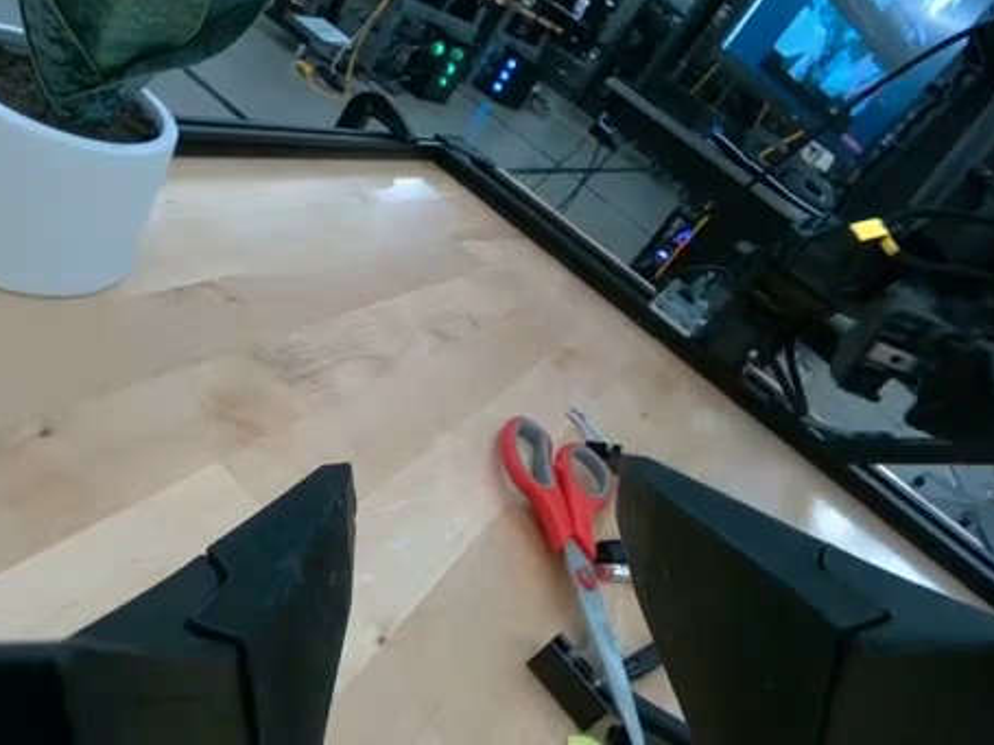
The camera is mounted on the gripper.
Reading the image from its right edge, does the scissors at (564, 483) come later than the potted teal plant at (33, 145)? Answer: No.
Suppose you stand behind the camera facing the same way. Which shoulder, right or left, is the potted teal plant at (33, 145) farther from? Answer: Right.
If you push the scissors at (564, 483) sideways from its left side, as seen from the camera, does it move away from the gripper or toward the gripper? Answer: Away from the gripper.
